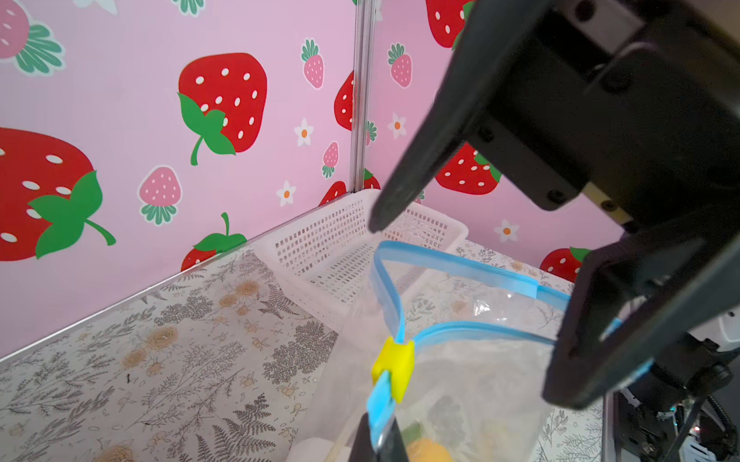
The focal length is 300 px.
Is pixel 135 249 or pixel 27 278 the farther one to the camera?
pixel 135 249

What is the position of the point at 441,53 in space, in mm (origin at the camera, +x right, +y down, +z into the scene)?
(168, -385, 732)

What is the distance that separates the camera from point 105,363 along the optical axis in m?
0.424

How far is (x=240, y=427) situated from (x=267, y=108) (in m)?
0.573

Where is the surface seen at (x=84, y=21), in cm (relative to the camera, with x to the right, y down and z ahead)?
(-36.8, -25.3, 42.4)

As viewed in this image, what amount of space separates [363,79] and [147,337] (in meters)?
0.747

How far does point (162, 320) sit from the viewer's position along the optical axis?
1.625 feet

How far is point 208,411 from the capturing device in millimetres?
378

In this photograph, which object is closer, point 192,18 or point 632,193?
point 632,193

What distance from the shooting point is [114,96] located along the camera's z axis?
47.0 centimetres

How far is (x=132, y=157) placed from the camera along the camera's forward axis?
50.6 cm

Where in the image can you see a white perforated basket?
[334, 246]

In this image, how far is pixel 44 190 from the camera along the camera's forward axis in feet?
1.425

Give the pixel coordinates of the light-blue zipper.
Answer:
(455, 266)

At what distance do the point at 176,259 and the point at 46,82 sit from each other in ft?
1.000

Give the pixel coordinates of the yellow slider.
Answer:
(393, 367)

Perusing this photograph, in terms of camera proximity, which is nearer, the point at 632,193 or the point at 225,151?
the point at 632,193

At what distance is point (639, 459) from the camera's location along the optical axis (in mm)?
361

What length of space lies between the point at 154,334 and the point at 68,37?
0.389 m

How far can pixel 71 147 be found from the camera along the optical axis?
1.461ft
